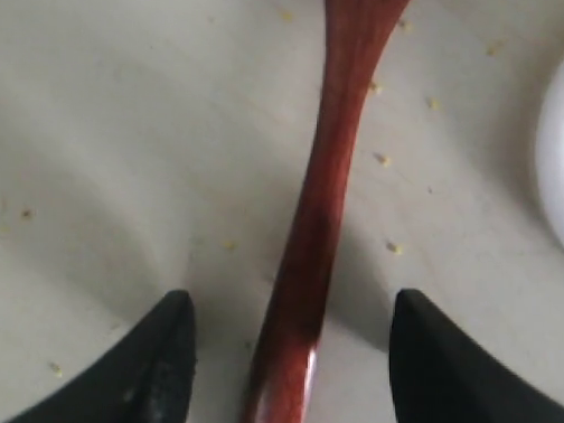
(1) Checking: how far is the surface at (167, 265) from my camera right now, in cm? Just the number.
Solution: 12.9
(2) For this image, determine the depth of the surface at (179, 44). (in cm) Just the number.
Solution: 12.0
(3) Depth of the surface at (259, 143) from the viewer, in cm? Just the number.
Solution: 12.3
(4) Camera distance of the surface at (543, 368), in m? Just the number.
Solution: 0.129
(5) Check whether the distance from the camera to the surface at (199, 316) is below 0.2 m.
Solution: Yes
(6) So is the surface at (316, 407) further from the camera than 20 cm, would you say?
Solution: No
